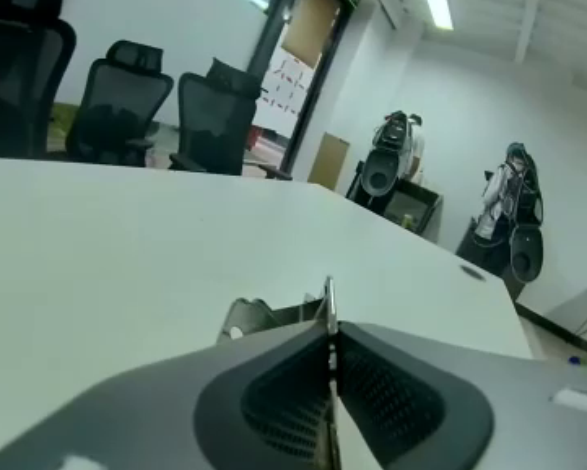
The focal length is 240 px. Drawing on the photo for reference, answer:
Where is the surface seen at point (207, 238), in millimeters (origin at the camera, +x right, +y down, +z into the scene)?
(-105, 5, 298)

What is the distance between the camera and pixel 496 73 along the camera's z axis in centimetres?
177.1

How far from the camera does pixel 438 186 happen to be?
8.008ft

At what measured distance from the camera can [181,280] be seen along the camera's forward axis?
0.747 feet

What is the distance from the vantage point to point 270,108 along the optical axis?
7.091ft

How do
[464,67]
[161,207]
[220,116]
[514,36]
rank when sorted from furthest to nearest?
1. [464,67]
2. [514,36]
3. [220,116]
4. [161,207]

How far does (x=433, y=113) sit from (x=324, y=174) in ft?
4.98

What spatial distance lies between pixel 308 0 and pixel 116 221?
2578 millimetres

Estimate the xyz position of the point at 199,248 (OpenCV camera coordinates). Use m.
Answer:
(-0.107, 0.016, 0.277)

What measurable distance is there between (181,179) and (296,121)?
2.36 meters

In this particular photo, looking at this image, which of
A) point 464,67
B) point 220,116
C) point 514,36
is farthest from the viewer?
point 464,67

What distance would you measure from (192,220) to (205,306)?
5.83 inches

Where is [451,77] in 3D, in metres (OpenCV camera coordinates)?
(1.804, -1.817, 2.096)

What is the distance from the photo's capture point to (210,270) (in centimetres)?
25.1

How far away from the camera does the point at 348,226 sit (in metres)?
0.48

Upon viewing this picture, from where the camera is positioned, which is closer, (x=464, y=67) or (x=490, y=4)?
(x=490, y=4)

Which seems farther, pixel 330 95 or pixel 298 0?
pixel 330 95

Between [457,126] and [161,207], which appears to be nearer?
[161,207]

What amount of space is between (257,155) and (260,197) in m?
2.09

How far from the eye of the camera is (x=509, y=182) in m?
1.40

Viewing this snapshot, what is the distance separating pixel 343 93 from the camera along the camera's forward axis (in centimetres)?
231.5

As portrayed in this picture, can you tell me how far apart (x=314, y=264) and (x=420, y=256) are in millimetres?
259

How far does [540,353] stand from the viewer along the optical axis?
4.879 ft
